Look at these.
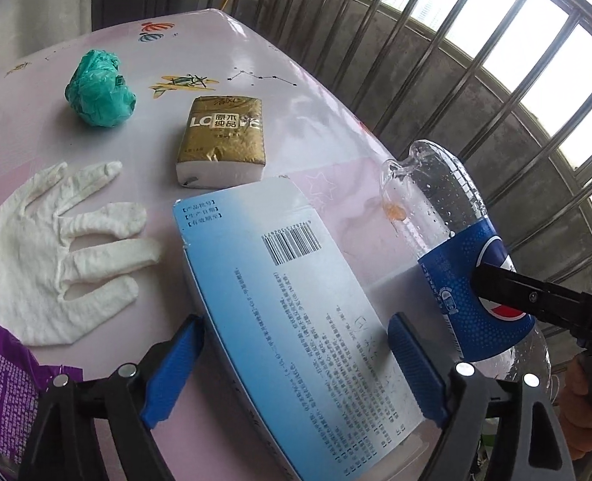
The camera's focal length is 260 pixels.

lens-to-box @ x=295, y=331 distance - 104mm
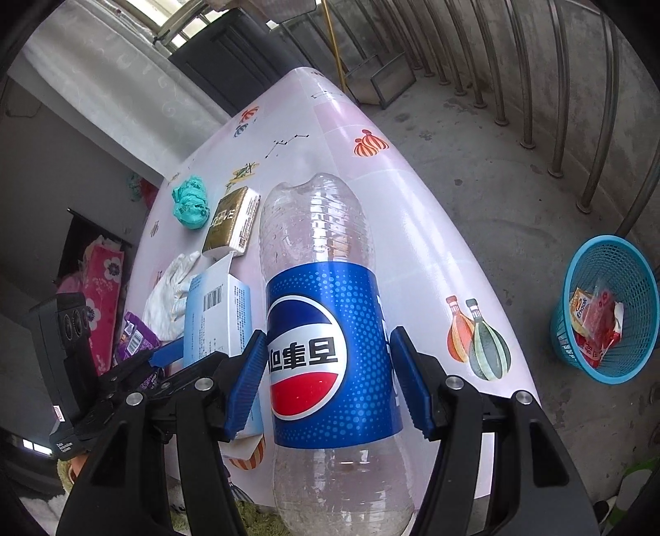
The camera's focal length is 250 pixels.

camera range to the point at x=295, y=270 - 109mm
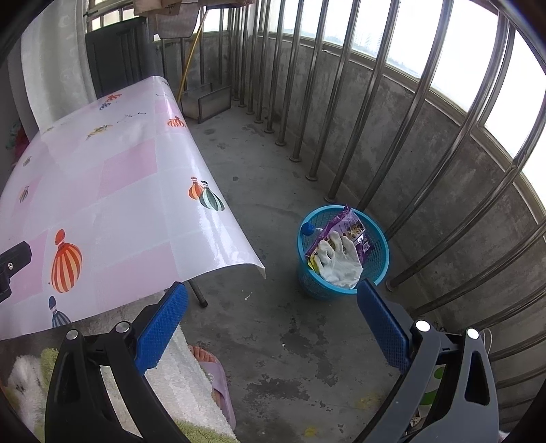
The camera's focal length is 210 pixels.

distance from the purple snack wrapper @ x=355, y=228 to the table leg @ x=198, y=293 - 478mm
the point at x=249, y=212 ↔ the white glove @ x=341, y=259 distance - 425mm
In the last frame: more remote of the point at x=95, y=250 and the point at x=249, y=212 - the point at x=249, y=212
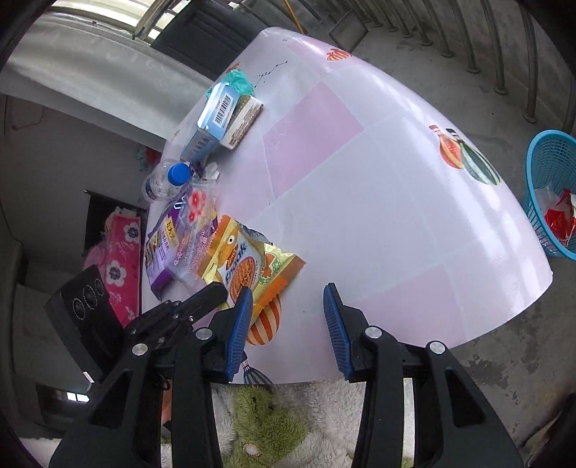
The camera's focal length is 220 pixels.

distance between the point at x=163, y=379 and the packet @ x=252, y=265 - 113mm
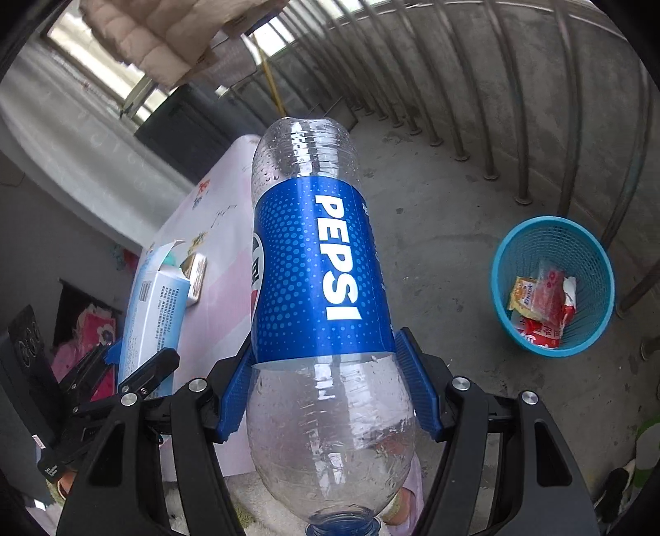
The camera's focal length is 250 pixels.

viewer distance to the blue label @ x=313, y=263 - 92mm
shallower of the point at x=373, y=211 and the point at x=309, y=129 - the point at x=309, y=129
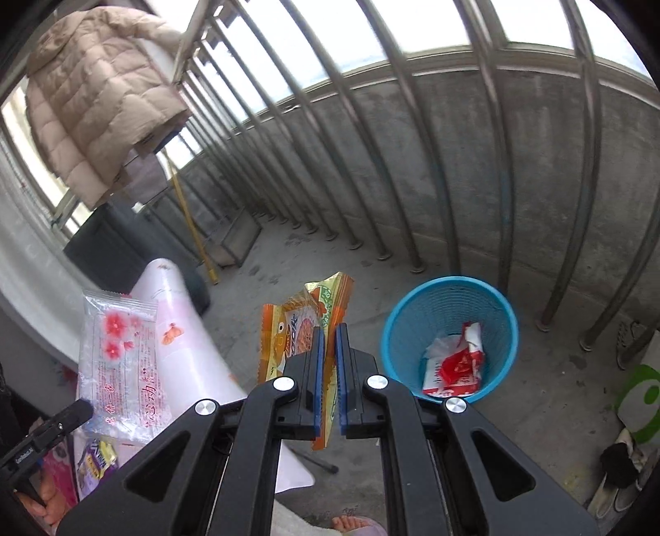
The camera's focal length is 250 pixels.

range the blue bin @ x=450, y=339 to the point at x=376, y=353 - 225mm
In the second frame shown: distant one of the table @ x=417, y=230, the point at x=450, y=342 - the table @ x=417, y=230
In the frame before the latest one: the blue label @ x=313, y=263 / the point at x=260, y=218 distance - 39mm
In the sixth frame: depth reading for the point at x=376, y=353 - 674mm
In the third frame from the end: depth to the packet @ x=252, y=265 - 168mm
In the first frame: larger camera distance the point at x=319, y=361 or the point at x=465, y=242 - the point at x=465, y=242
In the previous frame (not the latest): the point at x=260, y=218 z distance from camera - 112mm
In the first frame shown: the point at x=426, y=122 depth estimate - 716mm
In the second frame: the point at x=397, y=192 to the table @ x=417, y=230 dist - 40mm
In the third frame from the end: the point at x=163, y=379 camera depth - 62mm
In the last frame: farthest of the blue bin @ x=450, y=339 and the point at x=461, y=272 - the point at x=461, y=272
